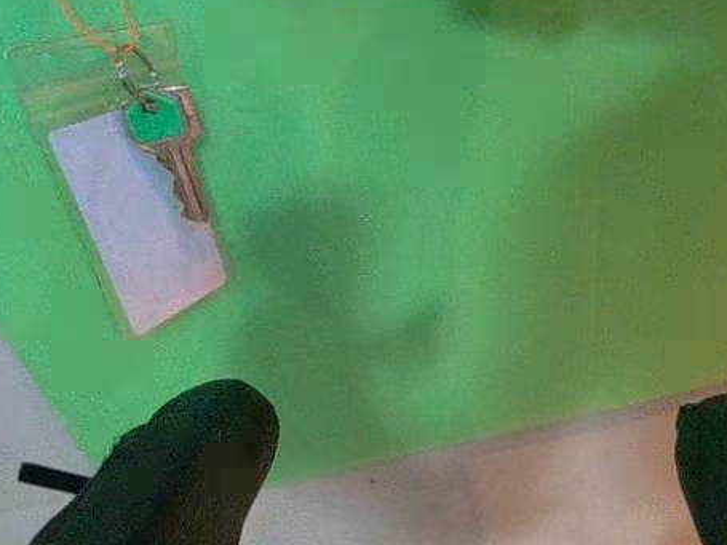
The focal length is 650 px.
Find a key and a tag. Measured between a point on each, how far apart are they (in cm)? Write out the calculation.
Key: pixel (165, 130), depth ≈ 22.8 cm
Tag: pixel (162, 258), depth ≈ 24.8 cm
Offset in the image plane ≈ 4.3 cm
Depth offset = 24.8 - 22.8 = 2.0 cm
Total distance = √(offset in the image plane² + depth offset²) = √(4.3² + 2.0²) = 4.7 cm
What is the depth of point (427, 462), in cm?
40.3
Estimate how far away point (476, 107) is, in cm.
26.7
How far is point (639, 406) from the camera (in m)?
0.408
